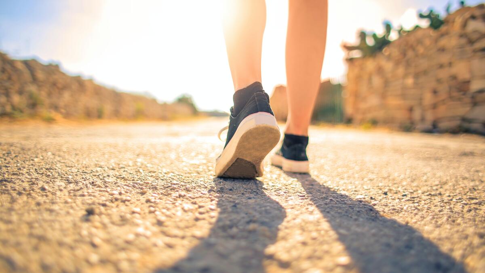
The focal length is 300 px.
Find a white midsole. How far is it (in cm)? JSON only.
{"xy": [239, 133], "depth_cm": 48.1}
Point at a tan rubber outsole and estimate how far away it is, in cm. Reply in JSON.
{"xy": [251, 152], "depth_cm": 50.0}
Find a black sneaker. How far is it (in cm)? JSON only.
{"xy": [248, 139], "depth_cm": 47.8}
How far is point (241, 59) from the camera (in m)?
0.52
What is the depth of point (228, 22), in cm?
52.4
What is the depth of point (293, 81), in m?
0.64
